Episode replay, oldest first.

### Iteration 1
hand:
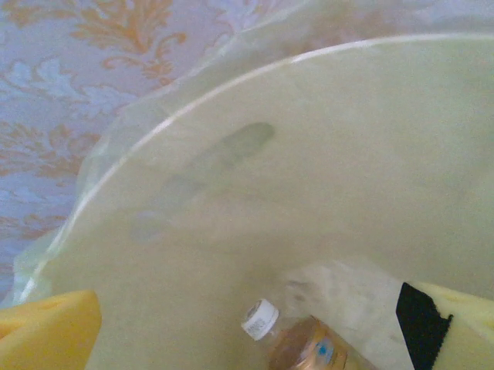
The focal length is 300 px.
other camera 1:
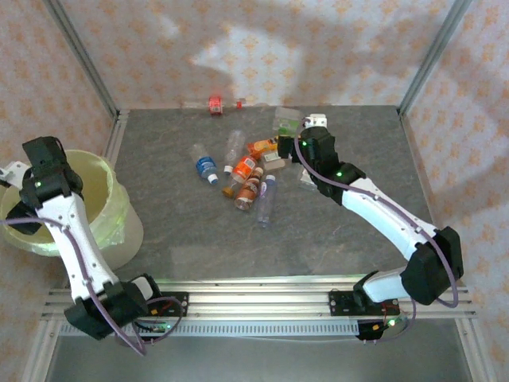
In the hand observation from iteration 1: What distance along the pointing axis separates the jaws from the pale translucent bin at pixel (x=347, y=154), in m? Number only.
0.090
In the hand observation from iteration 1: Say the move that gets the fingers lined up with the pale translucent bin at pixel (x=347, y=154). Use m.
right by 0.055 and up by 0.014

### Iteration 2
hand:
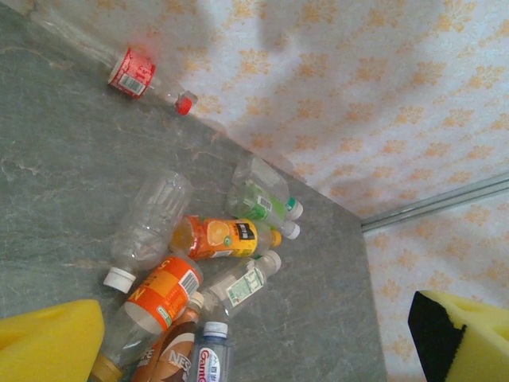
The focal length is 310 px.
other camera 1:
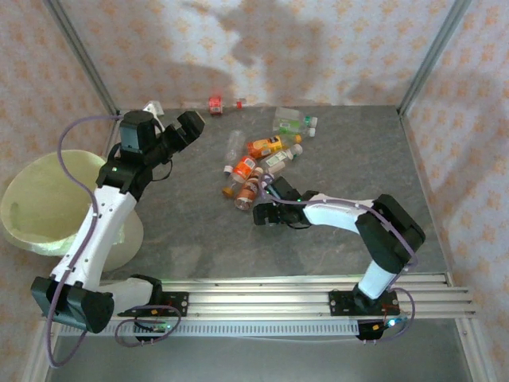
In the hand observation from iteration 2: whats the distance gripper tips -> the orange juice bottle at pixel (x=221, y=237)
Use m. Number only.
0.363
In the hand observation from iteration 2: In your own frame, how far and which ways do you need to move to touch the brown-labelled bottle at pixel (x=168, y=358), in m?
left by 0.094, down by 0.243 and forward by 0.158
